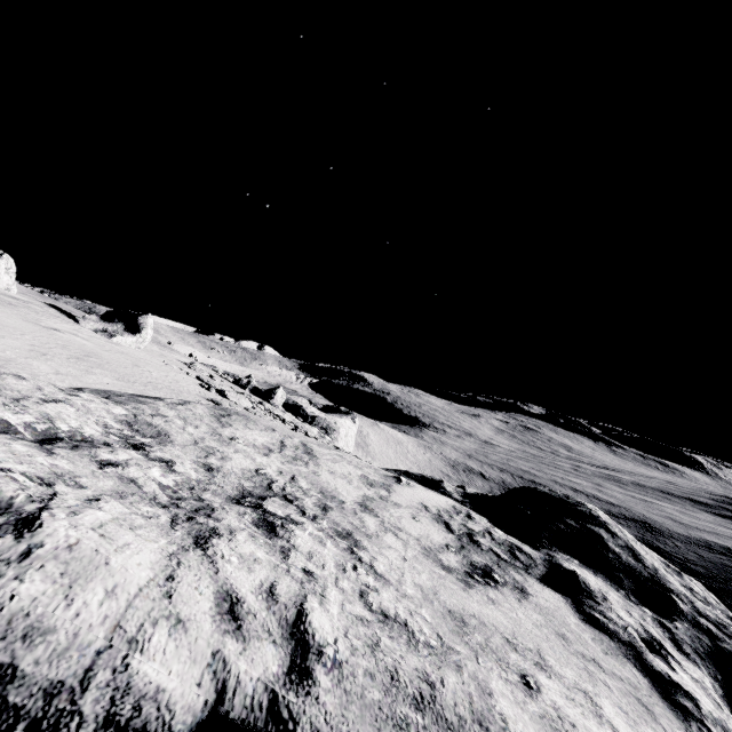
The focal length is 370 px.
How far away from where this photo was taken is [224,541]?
14.4 ft

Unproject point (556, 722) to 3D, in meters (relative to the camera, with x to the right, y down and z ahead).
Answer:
(2.34, 4.37, 4.49)

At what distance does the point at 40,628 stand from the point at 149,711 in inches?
40.6

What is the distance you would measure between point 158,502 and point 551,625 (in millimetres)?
7323

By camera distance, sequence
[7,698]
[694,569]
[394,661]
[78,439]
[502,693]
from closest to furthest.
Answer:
[7,698], [394,661], [502,693], [78,439], [694,569]

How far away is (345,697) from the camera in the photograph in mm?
3574

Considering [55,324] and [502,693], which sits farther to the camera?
[55,324]

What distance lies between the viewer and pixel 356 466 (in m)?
11.8

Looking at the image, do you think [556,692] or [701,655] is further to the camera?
[701,655]

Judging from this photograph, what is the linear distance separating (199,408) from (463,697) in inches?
380

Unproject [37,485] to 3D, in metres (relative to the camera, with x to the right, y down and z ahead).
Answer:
(-3.32, 1.21, 3.70)

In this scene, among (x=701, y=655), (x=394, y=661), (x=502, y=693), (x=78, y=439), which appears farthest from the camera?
(x=701, y=655)

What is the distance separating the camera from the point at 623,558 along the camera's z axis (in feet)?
35.3

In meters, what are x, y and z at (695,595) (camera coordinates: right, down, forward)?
(10.01, 6.96, 11.10)

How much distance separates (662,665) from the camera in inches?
279

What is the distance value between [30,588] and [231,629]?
1.66 m

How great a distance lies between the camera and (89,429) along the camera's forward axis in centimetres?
626

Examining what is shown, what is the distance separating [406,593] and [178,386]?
51.4 feet

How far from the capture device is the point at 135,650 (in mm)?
2873

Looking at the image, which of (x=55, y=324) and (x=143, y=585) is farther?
(x=55, y=324)

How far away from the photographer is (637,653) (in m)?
7.17

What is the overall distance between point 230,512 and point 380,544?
10.0 ft

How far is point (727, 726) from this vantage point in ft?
20.7
